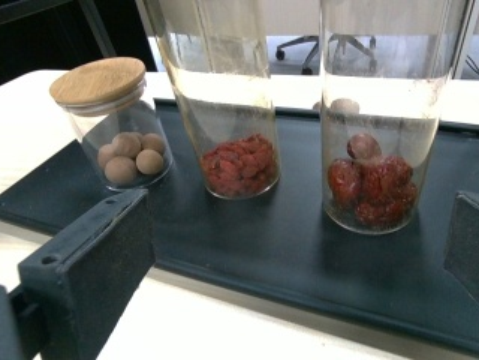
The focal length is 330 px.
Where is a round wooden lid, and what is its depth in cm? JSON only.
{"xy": [101, 80], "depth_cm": 23.2}
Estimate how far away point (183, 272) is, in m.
0.199
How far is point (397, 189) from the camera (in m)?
0.188
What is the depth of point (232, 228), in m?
0.227
